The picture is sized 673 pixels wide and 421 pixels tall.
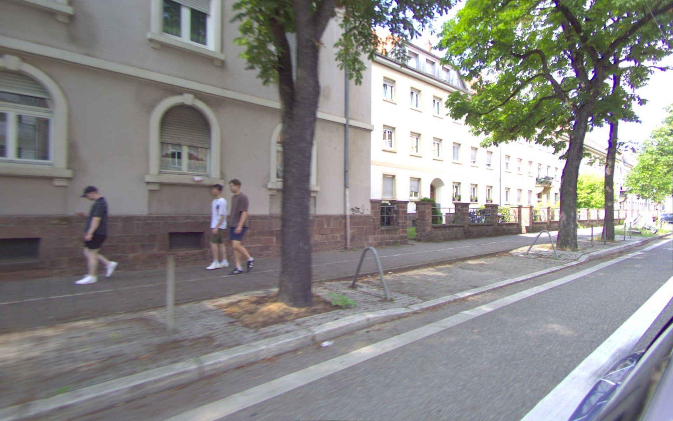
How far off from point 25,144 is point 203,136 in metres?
3.32

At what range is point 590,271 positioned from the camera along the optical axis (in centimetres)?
890

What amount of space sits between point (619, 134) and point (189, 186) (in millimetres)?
18485

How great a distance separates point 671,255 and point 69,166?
17.8m

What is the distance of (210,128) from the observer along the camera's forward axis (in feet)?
28.1

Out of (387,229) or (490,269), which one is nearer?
(490,269)

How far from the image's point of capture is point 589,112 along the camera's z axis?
14.8 m

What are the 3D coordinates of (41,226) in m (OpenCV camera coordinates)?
(-5.31, 0.35, 6.36)

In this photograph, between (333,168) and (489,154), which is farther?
(489,154)

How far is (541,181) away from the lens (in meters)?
37.2

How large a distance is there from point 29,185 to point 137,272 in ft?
7.84

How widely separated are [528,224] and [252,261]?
63.7 ft

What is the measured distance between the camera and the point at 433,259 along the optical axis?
961 centimetres

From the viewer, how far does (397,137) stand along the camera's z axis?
2228cm

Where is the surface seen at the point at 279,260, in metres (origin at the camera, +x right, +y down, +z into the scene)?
(-1.39, 1.37, 9.23)

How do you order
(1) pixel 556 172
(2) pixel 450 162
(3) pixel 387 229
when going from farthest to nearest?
(1) pixel 556 172 > (2) pixel 450 162 > (3) pixel 387 229

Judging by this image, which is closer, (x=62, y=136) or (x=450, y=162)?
(x=62, y=136)

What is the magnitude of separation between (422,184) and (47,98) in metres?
20.9

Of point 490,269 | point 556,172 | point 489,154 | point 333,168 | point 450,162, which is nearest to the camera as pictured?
point 490,269

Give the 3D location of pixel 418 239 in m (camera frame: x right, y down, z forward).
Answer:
(3.56, 1.32, 14.39)

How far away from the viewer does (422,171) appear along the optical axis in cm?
2397

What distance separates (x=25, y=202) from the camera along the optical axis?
248 inches

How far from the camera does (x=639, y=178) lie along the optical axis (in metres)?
25.2
